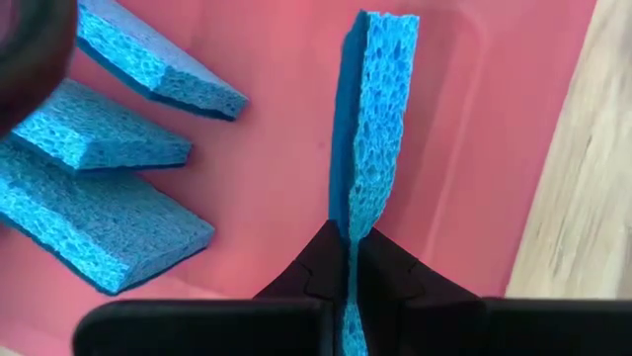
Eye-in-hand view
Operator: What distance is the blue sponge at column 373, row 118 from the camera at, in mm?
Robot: 88 millimeters
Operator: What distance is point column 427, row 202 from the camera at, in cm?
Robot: 14.7 centimeters
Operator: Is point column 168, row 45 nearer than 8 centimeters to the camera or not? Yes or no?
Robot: no
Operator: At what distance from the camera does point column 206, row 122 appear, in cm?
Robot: 16.7 centimeters
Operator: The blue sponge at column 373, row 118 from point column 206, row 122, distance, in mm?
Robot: 109 millimeters
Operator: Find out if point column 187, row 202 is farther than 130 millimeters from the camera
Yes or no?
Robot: yes
